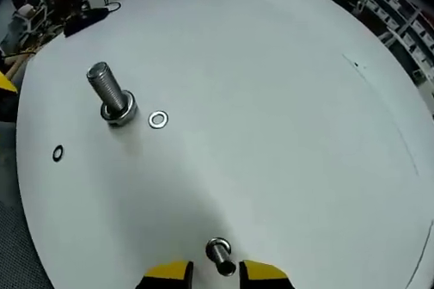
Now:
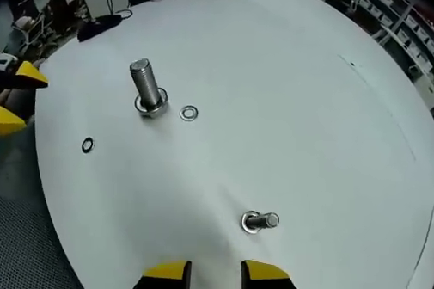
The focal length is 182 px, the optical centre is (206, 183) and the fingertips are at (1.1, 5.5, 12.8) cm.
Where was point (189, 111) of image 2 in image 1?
[159, 117]
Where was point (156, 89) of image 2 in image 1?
[121, 93]
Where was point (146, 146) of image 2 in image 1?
[112, 157]
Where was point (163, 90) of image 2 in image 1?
[130, 94]
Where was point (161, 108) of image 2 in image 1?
[128, 115]
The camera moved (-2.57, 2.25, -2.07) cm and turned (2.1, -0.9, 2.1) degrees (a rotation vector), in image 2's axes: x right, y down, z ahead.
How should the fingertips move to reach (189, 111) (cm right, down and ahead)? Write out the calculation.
In image 1: (159, 117)
Lens distortion: small
With the camera's turn undone = (159, 117) rotated by (-2.1, 0.9, -2.1) degrees = (160, 126)
Parallax in x = 160 - 189 = -29 px
Pixels from centre = 160 - 206 = -46 px
Depth = (focal length * move right - pixels from centre * move ahead) / parallax = (182 * (-2.57) - (-46) * (-2.07)) / (-29) = (-467.74 - 95.22) / (-29) = -562.96 / (-29) = 19.4 cm
Right of the camera: about -2.0 cm
Down from the camera: about -8.1 cm
Offset = (right, down, depth) - fingertips = (-2.0, -8.1, 19.4) - (1.1, 5.5, 12.8) = (-3.1, -13.6, 6.6) cm
Between the fingers? no
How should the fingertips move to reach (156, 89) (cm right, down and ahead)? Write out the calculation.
In image 1: (121, 93)
Lens distortion: too large to triangulate
Estimated depth: about 15.6 cm
Right of the camera: about -4.9 cm
Down from the camera: about -9.2 cm
Offset = (right, down, depth) - fingertips = (-4.9, -9.2, 15.6) - (1.1, 5.5, 12.8) = (-6.0, -14.7, 2.8) cm
Between the fingers? no
